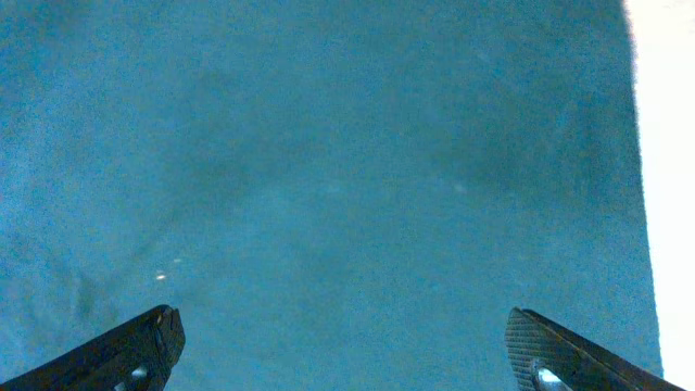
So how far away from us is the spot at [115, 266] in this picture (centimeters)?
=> The spot at [115, 266] sits about 25 centimeters away.
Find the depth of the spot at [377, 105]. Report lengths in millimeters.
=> I'd say 199 millimeters.
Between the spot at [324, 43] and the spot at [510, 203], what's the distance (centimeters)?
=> Somewhere around 14 centimeters.
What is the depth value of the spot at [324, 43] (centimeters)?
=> Estimated at 20 centimeters.
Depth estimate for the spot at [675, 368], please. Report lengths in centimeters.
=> The depth is 20 centimeters.
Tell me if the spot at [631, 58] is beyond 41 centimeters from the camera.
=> No
